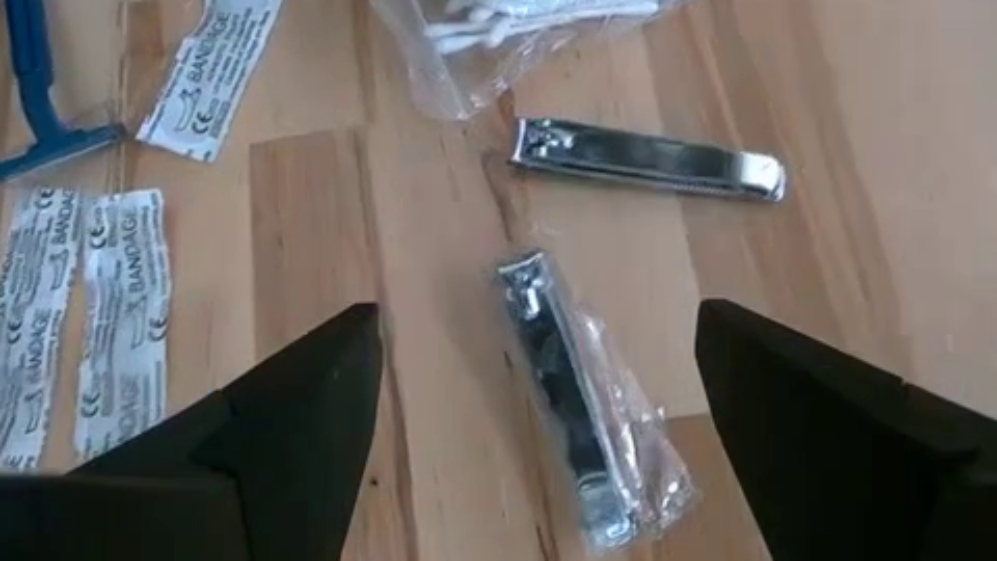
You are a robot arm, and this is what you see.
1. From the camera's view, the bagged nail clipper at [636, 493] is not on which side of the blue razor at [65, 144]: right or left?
left
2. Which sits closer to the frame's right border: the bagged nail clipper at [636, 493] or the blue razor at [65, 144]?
the bagged nail clipper
